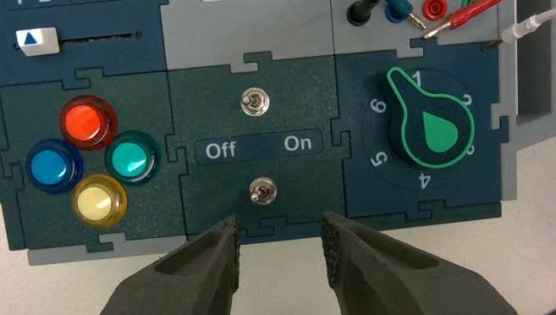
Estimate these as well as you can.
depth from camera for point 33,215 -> 21.3cm
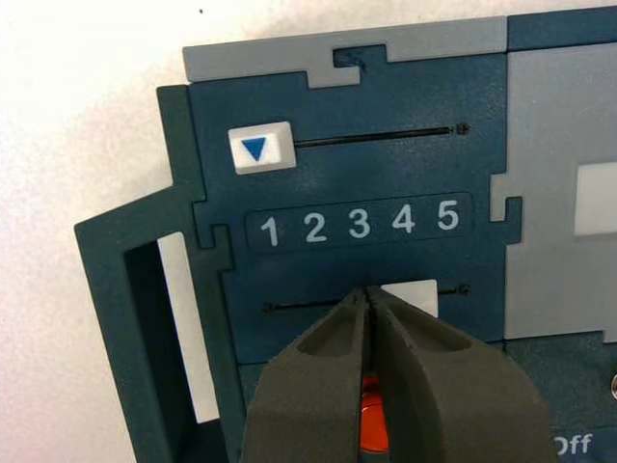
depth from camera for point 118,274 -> 15.0cm
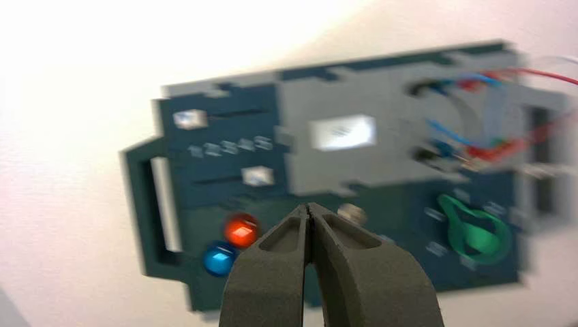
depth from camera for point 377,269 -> 7.5cm
